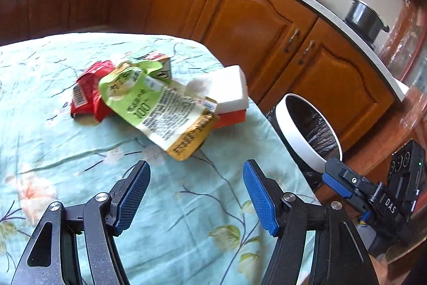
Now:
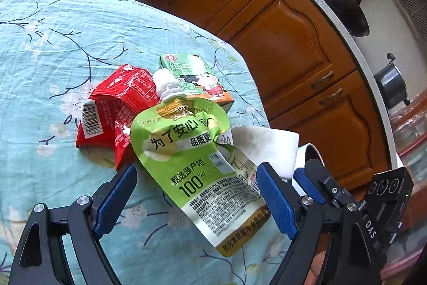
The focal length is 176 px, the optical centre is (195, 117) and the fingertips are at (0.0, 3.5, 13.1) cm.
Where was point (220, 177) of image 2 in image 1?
[158, 97]
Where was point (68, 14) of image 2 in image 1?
[55, 50]
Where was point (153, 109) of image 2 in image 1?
[111, 73]
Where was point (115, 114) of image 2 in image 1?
[92, 87]
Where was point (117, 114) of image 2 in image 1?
[93, 86]
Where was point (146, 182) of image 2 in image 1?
[121, 132]
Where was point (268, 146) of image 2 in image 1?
[214, 84]
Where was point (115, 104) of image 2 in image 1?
[92, 81]
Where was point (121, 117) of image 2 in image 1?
[95, 87]
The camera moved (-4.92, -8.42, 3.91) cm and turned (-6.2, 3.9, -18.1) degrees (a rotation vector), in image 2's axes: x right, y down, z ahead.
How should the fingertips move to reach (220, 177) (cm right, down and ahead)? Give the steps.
Same point in image 1: (158, 97)
Lens distortion: small
Without the rotation = (158, 97) rotated by (6.2, -3.9, 18.1) degrees = (156, 64)
Parallax in y = 64 − 177 = -113 px
Pixels from centre = 64 − 117 = -53 px
Depth = (focal length × move down − pixels from centre × move ahead) / parallax = (176 × (-8.42) − (-53) × 3.91) / (-113) = (-1481.92 − (-207.23)) / (-113) = -1274.69 / (-113) = 11.3 cm
Right of the camera ≈ 1.7 cm
Down from the camera ≈ 4.0 cm
From the fingertips = (right, down, depth) − fingertips = (1.7, 4.0, 11.3) − (0.0, 3.5, 13.1) = (1.7, 0.5, -1.8) cm
Would the fingertips close on that exact spot? yes
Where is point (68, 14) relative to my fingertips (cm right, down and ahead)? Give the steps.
Same point in image 1: (55, 50)
Lens distortion: too large to triangulate
Depth ≈ 14.9 cm
Right of the camera ≈ -15.8 cm
Down from the camera ≈ -12.9 cm
From the fingertips = (right, down, depth) − fingertips = (-15.8, -12.9, 14.9) − (0.0, 3.5, 13.1) = (-15.8, -16.4, 1.8) cm
Would the fingertips close on that exact spot? no
